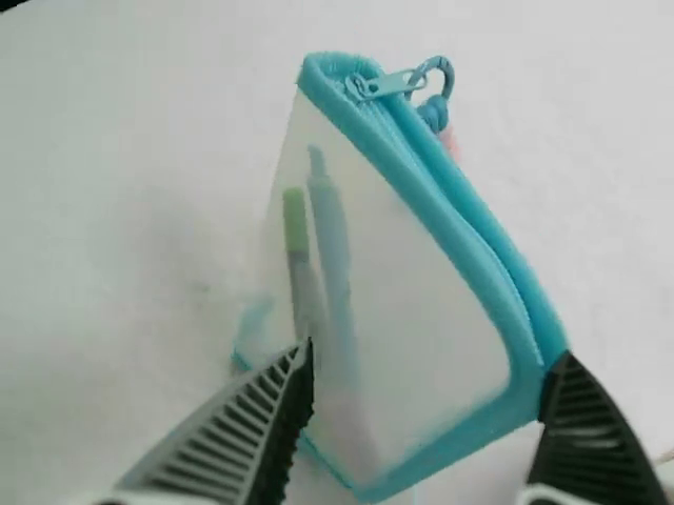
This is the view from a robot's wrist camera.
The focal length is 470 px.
The range from the camera to the spot at pixel (137, 104) is thirty-six centimetres.
Seen from the camera, the spot at pixel (567, 295) lies at a depth of thirty-three centimetres.
The spot at pixel (593, 103) is at a depth of thirty-six centimetres.
Measured point to point, the spot at pixel (160, 123) and the spot at pixel (567, 295) are thirty-one centimetres apart.
The vector from the spot at pixel (140, 193) to the spot at pixel (593, 103) has a length of thirty-four centimetres.
The estimated depth of the spot at pixel (252, 285) from the camera is thirty-three centimetres.
